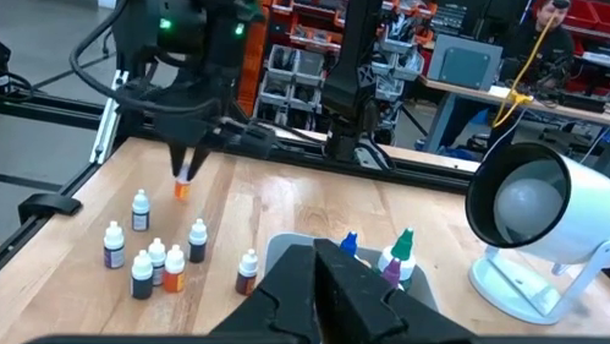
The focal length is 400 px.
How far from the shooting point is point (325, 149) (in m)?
0.702

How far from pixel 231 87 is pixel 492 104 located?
2369mm

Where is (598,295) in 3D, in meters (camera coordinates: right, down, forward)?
(0.373, 0.158, 0.524)

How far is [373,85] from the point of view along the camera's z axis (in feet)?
2.079

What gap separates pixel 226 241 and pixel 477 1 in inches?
192.42

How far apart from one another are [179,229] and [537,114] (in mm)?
2415

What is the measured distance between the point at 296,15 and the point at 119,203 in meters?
1.960

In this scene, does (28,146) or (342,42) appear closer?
(342,42)

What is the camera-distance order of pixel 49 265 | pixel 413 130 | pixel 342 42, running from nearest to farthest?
1. pixel 49 265
2. pixel 342 42
3. pixel 413 130

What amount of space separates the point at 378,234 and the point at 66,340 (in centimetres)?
52.6

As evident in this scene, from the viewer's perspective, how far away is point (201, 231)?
0.393 metres

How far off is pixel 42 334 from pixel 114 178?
26.4 centimetres

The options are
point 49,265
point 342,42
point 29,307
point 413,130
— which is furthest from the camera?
point 413,130

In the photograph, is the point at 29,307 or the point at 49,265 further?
the point at 49,265

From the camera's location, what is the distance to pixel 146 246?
1.351ft

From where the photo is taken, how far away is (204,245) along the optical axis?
0.404 m

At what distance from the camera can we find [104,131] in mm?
561

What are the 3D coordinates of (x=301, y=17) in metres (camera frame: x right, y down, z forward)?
(-0.024, -0.847, 2.208)

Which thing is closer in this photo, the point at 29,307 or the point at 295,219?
the point at 29,307

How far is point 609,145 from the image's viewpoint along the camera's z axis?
9.370 feet

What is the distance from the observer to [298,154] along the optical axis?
67.7 cm

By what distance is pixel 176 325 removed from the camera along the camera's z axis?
33.1 centimetres

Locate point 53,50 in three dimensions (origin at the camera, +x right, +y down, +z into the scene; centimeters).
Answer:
(-221.9, -106.8, 333.6)
